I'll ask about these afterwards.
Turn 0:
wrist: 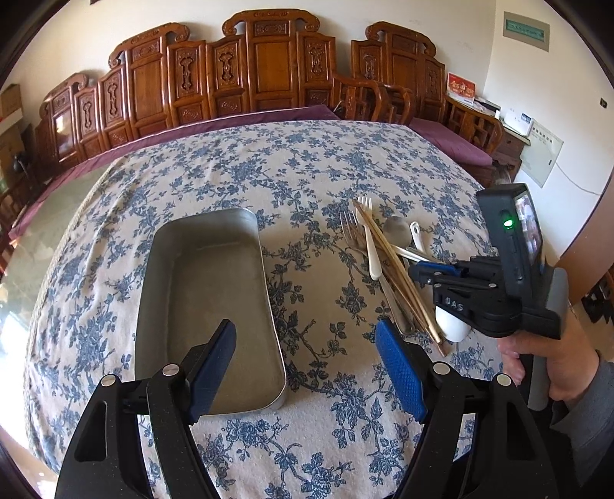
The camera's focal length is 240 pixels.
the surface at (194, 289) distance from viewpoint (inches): 10
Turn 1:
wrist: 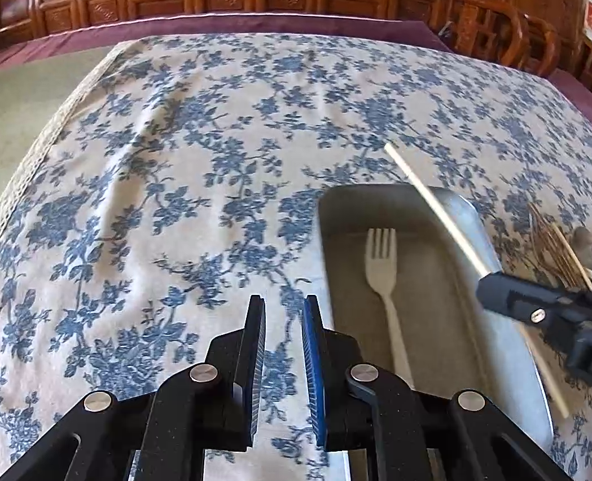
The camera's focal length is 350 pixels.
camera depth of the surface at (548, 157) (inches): 16
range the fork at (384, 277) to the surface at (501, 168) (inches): 10
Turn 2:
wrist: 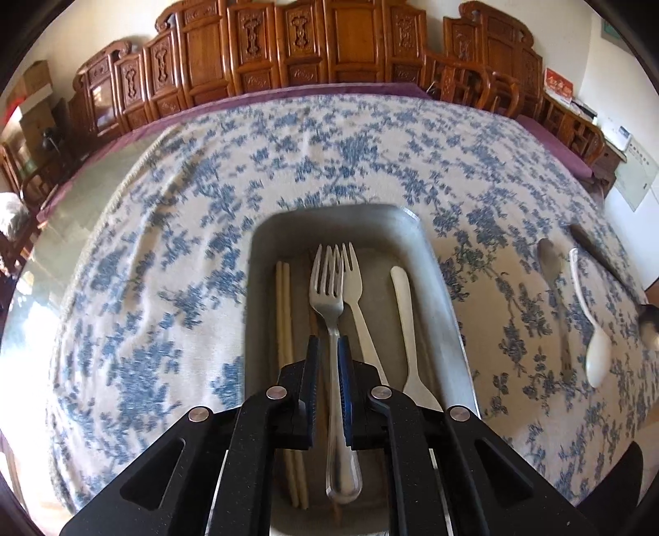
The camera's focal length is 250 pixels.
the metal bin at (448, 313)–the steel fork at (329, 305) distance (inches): 3
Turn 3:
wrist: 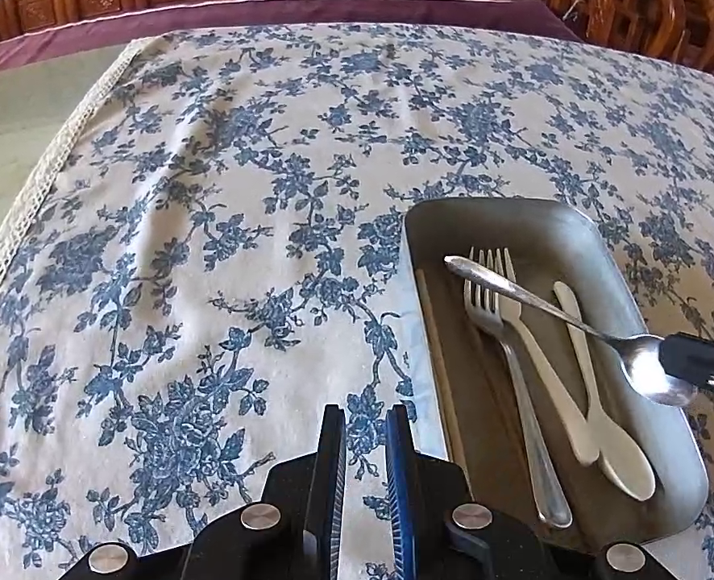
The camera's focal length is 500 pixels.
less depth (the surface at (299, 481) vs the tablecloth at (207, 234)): surface at (299, 481)
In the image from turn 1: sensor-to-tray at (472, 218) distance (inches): 9
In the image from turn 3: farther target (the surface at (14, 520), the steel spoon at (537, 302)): steel spoon at (537, 302)
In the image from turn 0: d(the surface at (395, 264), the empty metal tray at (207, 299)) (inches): 9
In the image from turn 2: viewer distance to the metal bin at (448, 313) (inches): 5
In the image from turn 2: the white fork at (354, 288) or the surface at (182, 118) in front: white fork at (354, 288)
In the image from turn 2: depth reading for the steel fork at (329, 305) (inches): 7
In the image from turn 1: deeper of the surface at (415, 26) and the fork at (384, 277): surface at (415, 26)
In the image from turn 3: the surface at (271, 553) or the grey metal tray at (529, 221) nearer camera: surface at (271, 553)
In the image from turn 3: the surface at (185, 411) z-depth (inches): 10
